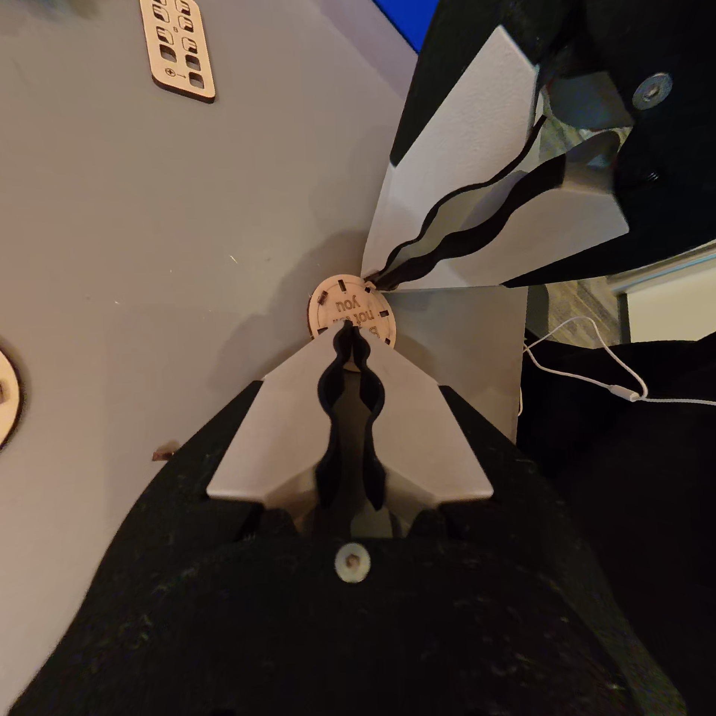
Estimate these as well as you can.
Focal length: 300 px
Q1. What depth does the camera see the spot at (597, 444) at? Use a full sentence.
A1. By my estimate, the spot at (597, 444) is 184 mm from the camera.

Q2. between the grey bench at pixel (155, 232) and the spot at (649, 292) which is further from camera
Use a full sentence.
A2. Between the grey bench at pixel (155, 232) and the spot at (649, 292), the more distant from the lens is the spot at (649, 292).

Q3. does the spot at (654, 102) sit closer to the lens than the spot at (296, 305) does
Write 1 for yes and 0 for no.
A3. 1

